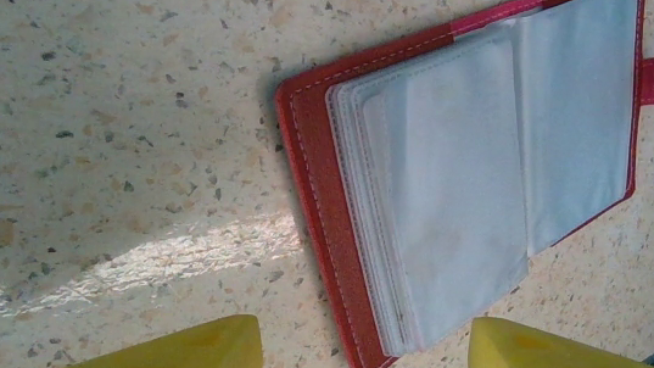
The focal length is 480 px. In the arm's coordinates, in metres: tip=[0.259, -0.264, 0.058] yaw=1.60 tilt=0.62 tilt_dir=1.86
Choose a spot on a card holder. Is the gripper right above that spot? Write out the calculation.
Card holder: at (313, 179)
Where the gripper would land: (267, 246)
Error right in the picture ≈ 0.011 m
Error up in the picture ≈ 0.019 m
Picture right, in the arm's axes = (cos(yaw), sin(yaw)) = (cos(1.60), sin(1.60)) = (-0.029, 1.000)
Picture up, in the arm's axes = (-sin(yaw), cos(yaw)) = (-1.000, -0.029)
Move = error right × picture right + error up × picture up = 0.011 × (-0.029, 1.000) + 0.019 × (-1.000, -0.029) = (-0.019, 0.010) m
Goal = tip + move = (0.259, -0.264) + (-0.019, 0.010) = (0.240, -0.254) m
Distance to move = √((-0.019)² + 0.010²) = 0.021 m
Lined up (within 0.02 m)? 0.021 ≥ 0.02, so no
